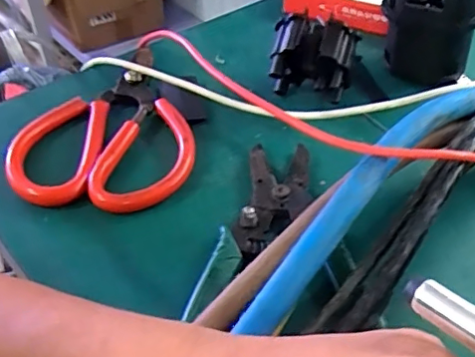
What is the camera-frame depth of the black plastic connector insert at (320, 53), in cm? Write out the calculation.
Edge pixels: (271, 51), (352, 64)
Actual size parallel to the image plane: about 5.8 cm
Size in the image = sqrt((352 - 271)^2 + (64 - 51)^2) = 82 px
Focal length: about 560 px
Distance = focal length * actual size / size in the image = 560 * 5.8 / 82 = 39.6 cm
